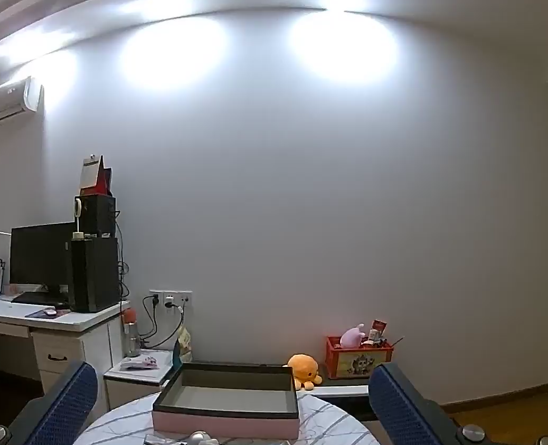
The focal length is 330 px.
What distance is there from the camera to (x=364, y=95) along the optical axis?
1745mm

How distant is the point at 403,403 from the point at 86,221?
1619mm

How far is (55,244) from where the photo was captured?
1507mm

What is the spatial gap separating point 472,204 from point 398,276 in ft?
2.20

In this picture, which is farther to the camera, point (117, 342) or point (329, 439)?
point (117, 342)

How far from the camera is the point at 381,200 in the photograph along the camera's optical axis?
170.3 cm

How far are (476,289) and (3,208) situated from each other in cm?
314.8

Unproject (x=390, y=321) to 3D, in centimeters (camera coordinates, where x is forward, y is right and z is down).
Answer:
(165.6, 65.4, 51.7)

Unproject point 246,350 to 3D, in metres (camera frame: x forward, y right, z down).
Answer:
(1.641, -0.137, 0.680)

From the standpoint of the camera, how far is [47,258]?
4.920 ft

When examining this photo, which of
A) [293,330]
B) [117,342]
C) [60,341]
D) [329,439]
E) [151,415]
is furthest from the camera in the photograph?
[293,330]

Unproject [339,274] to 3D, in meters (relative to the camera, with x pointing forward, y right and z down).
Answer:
(1.673, 0.345, 0.263)

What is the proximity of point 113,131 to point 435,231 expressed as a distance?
194.5 centimetres

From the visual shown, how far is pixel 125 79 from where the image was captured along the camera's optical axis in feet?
5.75

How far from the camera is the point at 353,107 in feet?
5.70

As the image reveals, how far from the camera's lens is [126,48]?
177.4 centimetres

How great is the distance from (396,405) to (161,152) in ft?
5.93

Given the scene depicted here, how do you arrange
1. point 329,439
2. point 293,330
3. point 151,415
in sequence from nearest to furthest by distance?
point 329,439
point 151,415
point 293,330

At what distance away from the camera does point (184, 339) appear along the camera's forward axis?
1514 mm

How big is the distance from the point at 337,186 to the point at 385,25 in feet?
3.97

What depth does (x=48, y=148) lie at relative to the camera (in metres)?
1.73

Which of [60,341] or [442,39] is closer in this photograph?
[60,341]
